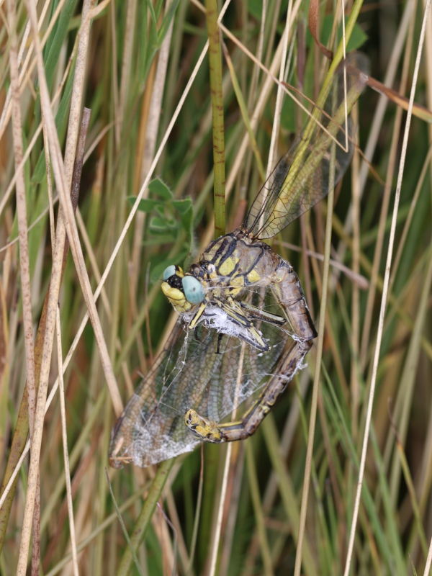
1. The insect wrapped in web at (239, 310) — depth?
I'd say 12.2 cm.
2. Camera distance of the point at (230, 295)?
Looks like 12.3 cm.
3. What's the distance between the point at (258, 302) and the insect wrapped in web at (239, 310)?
I get 0.9 cm.
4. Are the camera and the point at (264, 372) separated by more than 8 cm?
yes
